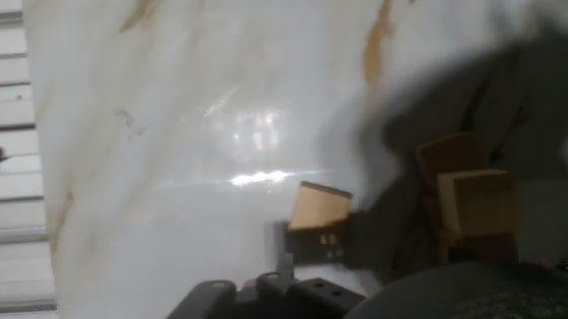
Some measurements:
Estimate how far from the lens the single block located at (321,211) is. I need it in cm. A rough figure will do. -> Along the camera's viewing axis, the single block located at (321,211) is 26 cm out.
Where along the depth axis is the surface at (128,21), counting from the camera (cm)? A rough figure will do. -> The surface at (128,21) has a depth from the camera of 29 cm.
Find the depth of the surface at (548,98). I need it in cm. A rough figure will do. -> The camera is separated from the surface at (548,98) by 28 cm.
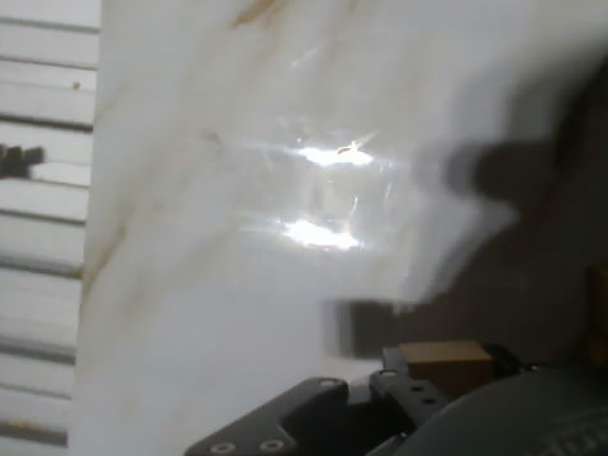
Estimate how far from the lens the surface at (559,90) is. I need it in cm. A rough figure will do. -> Along the camera's viewing axis, the surface at (559,90) is 25 cm out.
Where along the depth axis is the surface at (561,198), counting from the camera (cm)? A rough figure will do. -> The surface at (561,198) has a depth from the camera of 25 cm.
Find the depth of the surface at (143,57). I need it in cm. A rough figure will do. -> The camera is separated from the surface at (143,57) by 27 cm.
